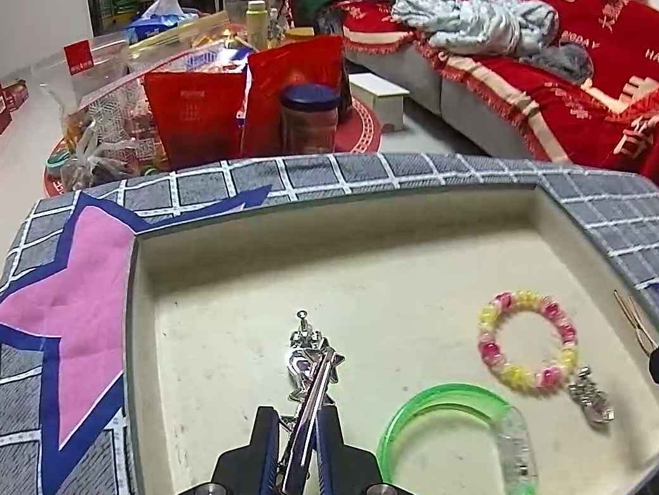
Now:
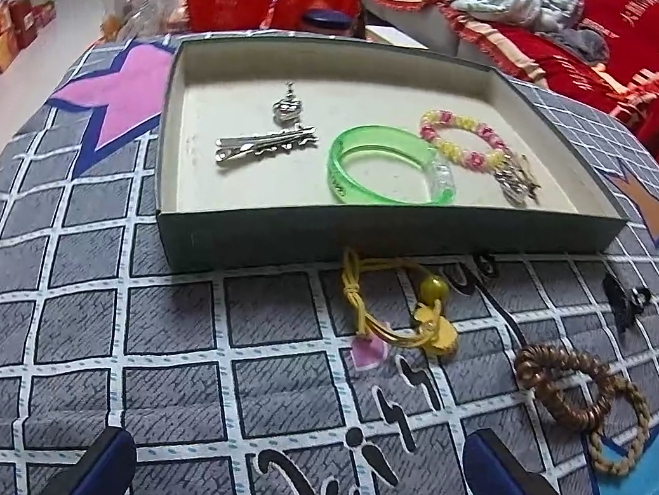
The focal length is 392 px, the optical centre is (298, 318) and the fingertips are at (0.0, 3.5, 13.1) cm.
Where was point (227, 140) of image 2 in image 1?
[238, 460]
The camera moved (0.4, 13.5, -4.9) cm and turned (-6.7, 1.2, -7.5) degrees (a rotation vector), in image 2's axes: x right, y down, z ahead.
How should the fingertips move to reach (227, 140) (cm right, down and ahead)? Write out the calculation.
Match in image 1: (238, 460)
Lens distortion: too large to triangulate
Depth ≈ 21.0 cm
Right of the camera ≈ -4.1 cm
Down from the camera ≈ -10.3 cm
Offset = (right, down, depth) − fingertips = (-4.1, -10.3, 21.0) − (0.0, 3.5, 13.1) = (-4.1, -13.8, 7.9) cm
Between the fingers? no
